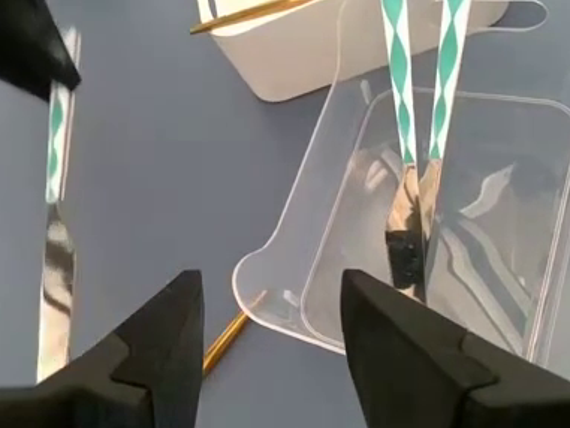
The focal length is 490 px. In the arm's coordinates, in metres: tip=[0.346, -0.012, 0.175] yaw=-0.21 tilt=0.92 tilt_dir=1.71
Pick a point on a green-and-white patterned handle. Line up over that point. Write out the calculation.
Green-and-white patterned handle: at (451, 53)
Where the gripper would land: (381, 399)
Error right in the picture ≈ 0.065 m
Error up in the picture ≈ 0.148 m
Picture right, in the arm's axes = (cos(yaw), sin(yaw)) = (cos(-0.21), sin(-0.21)) = (0.978, -0.208)
Picture up, in the arm's axes = (-sin(yaw), cos(yaw)) = (0.208, 0.978)
Move = error right * picture right + error up * picture up = 0.065 * (0.978, -0.208) + 0.148 * (0.208, 0.978) = (0.094, 0.131) m
Target = tip + move = (0.346, -0.012) + (0.094, 0.131) = (0.440, 0.119) m
Length of the move = sqrt(0.094^2 + 0.131^2) = 0.161 m
Already lined up (within 0.02 m)? 0.161 >= 0.02, so no
